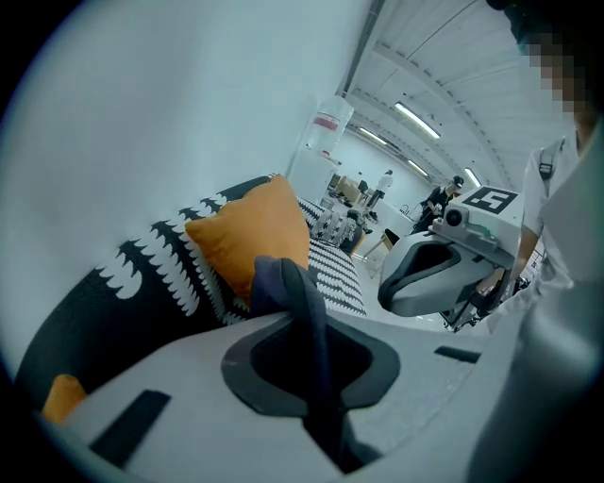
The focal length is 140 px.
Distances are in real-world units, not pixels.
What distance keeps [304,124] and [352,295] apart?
126.4cm

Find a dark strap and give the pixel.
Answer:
(300, 302)

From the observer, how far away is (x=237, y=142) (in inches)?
13.03

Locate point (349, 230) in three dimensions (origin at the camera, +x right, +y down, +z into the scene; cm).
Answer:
(27.7, -6.1, 85.1)

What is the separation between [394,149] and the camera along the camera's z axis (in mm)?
4557

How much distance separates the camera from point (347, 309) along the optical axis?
1.827 feet

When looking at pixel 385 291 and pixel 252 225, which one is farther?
pixel 252 225

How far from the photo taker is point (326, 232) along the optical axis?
2.795 feet

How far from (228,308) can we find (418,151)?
280.87 inches

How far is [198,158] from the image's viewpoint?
0.750 feet

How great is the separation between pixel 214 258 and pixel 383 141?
674.1 cm

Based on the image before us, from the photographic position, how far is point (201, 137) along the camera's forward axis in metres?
0.206

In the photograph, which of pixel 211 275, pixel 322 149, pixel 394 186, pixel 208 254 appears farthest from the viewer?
pixel 394 186

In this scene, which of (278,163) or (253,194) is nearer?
(253,194)

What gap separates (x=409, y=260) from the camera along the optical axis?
0.346ft

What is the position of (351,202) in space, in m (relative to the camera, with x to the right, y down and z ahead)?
(1.576, -1.283, 4.557)

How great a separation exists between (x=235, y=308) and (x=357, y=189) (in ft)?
15.981

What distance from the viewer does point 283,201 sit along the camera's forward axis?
44.1 centimetres
